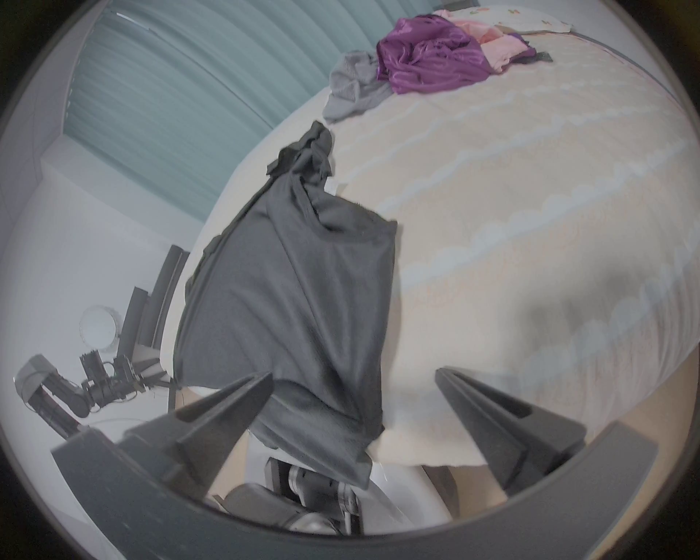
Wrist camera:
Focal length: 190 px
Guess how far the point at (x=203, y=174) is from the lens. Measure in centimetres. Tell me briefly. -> The point at (x=203, y=174) appears at a camera distance of 155.4 cm.
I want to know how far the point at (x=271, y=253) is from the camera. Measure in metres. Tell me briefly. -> The point at (x=271, y=253) sits 0.234 m from the camera.
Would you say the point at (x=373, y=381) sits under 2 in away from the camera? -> no
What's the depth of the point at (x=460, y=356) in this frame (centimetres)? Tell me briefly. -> The camera sees the point at (x=460, y=356) at a depth of 9.0 cm.
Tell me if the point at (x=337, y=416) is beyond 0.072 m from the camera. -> yes
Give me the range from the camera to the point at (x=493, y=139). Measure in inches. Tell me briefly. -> The point at (x=493, y=139) is at a depth of 4.7 in.
